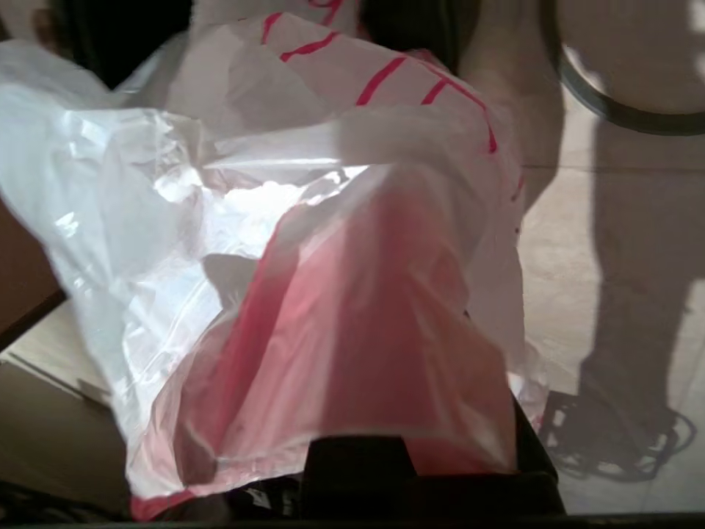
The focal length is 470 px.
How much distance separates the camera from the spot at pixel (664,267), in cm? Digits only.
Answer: 52.5
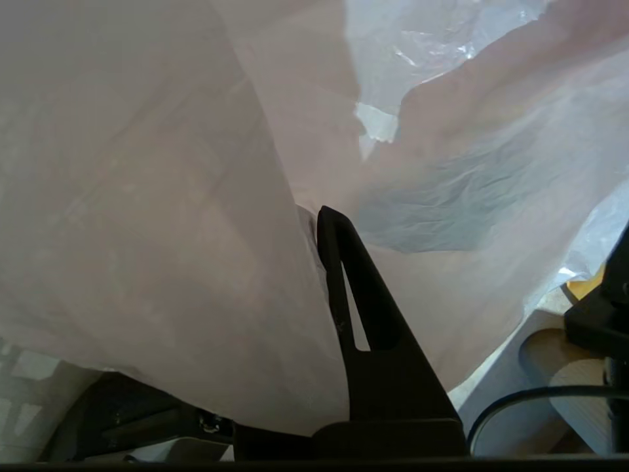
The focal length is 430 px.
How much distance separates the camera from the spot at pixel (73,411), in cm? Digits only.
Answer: 69.3
